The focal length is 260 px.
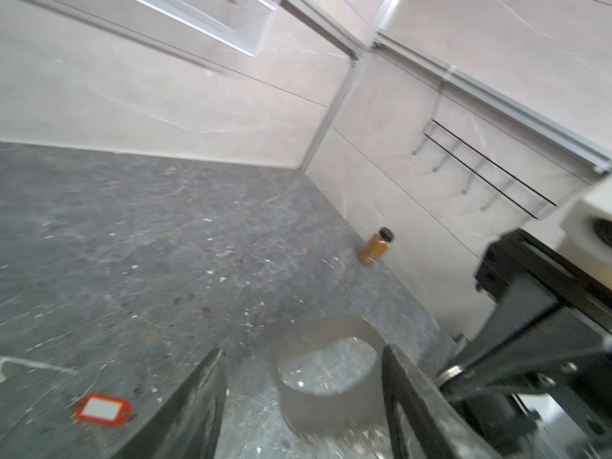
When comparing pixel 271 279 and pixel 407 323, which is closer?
pixel 271 279

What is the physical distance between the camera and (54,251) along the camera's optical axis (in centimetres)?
35.3

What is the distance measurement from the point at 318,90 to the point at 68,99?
2.049 ft

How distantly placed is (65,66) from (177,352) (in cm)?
49.0

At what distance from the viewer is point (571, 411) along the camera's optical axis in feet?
0.519

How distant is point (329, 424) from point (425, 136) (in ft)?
2.260

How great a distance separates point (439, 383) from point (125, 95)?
662 millimetres

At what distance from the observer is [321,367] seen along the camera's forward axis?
0.433m

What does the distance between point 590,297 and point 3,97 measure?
74.5 cm

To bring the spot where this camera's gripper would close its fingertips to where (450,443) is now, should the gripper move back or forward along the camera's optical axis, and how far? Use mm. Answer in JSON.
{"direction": "back", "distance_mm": 37}

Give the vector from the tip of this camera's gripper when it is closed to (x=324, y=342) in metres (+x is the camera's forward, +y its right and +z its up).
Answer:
(0.374, 0.034, -0.141)

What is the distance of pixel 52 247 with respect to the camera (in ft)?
1.164

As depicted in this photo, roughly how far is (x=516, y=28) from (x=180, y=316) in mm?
885

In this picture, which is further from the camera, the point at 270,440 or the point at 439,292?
the point at 439,292

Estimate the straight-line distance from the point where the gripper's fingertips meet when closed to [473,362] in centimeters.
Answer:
10.5

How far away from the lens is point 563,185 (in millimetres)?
550

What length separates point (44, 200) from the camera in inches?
15.51

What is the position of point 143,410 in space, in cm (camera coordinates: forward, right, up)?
(29.0, -17.8, -18.5)

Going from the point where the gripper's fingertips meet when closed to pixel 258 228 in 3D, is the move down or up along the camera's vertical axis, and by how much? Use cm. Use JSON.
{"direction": "up", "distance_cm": 4.9}

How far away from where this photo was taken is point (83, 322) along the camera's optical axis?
316mm

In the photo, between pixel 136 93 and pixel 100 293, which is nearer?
pixel 100 293

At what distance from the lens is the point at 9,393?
251mm

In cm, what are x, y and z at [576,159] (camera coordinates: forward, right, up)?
(53.1, 56.7, 13.7)

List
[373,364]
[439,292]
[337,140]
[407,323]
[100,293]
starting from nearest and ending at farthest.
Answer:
[100,293]
[373,364]
[407,323]
[439,292]
[337,140]

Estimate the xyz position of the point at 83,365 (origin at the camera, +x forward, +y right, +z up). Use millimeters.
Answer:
(289, -245, -140)

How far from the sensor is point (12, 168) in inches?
15.89

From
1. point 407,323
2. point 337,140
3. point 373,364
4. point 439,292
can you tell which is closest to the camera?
point 373,364
